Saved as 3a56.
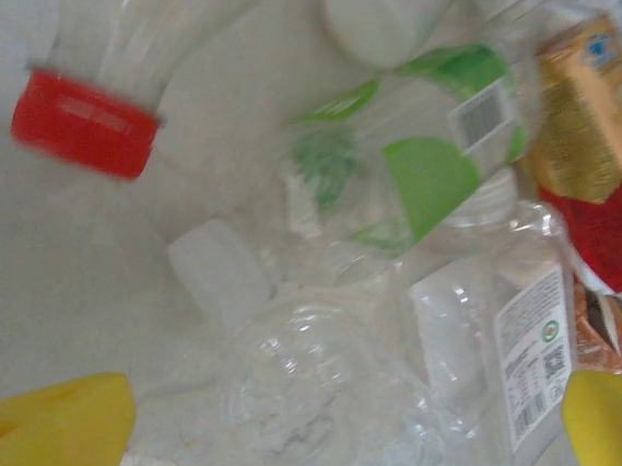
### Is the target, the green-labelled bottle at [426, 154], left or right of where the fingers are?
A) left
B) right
B

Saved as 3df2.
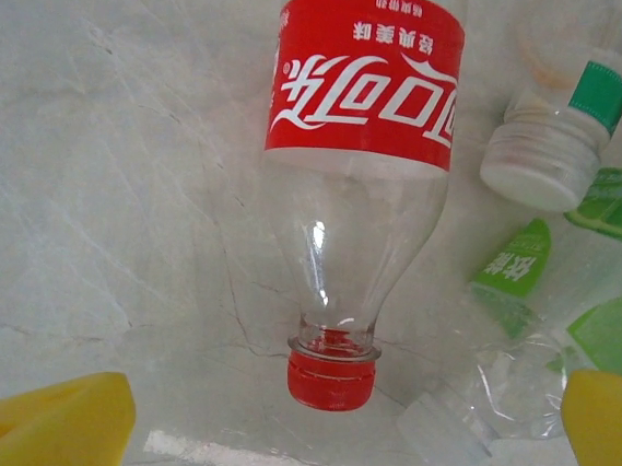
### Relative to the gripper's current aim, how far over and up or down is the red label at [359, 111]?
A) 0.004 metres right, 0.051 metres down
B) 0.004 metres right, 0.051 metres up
B

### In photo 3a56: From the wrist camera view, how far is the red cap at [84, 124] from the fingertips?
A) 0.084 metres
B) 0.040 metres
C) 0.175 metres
A

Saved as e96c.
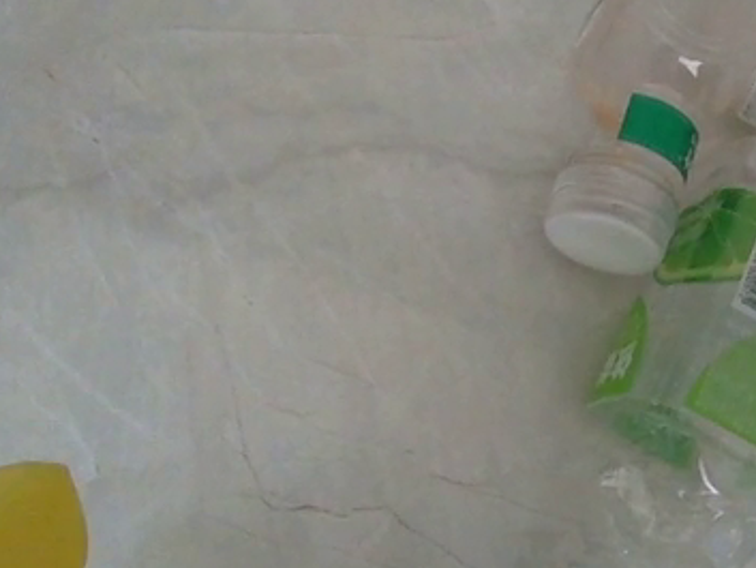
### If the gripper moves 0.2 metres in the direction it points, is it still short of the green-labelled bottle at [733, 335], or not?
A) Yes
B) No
B

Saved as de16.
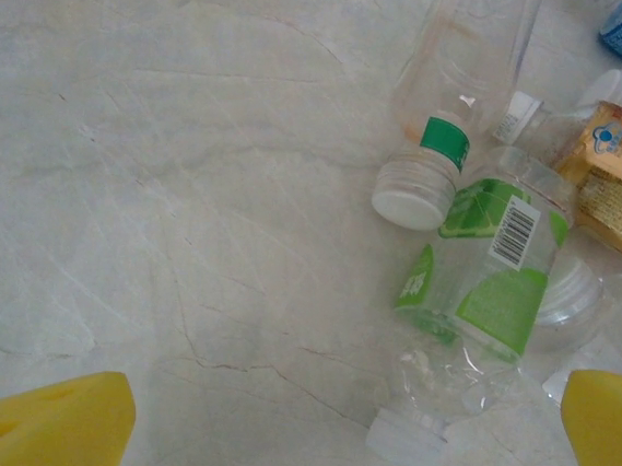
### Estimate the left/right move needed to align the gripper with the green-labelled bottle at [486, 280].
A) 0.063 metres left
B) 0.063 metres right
B

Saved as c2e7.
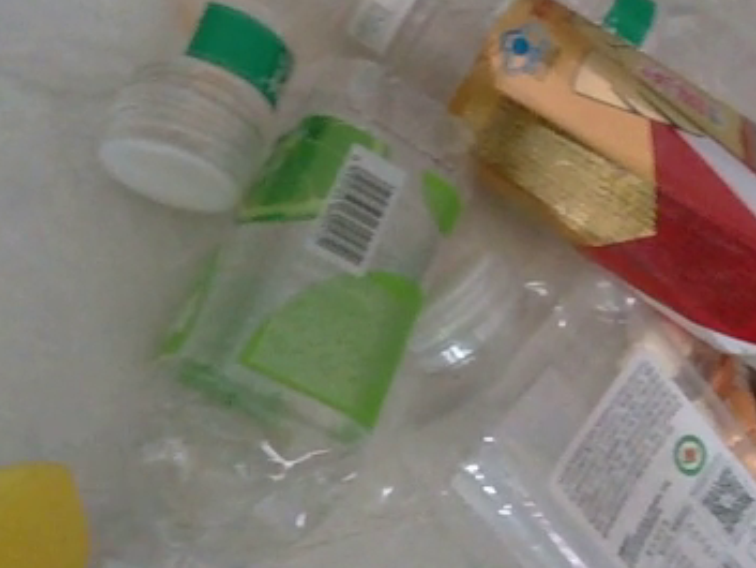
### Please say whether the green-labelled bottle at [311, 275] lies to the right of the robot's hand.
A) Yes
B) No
B

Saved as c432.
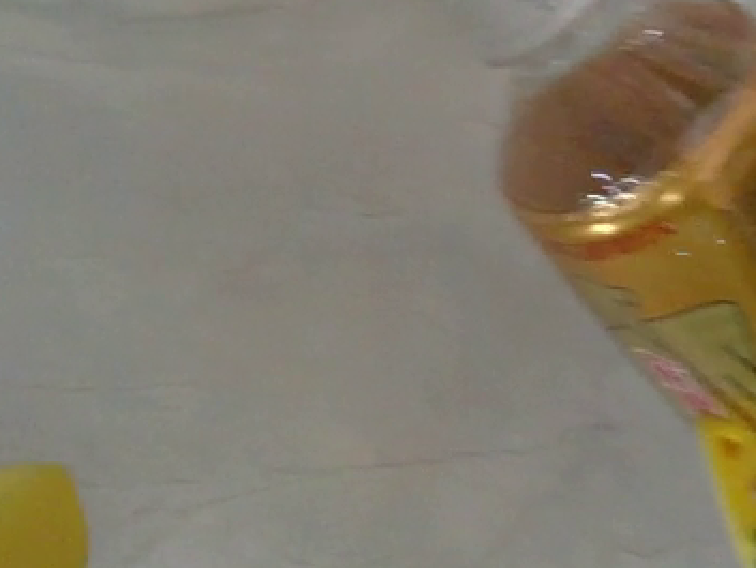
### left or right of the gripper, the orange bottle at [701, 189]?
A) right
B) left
A

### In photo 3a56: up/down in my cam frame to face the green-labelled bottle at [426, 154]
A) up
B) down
A

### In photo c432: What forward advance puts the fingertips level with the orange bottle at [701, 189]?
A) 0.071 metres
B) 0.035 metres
A

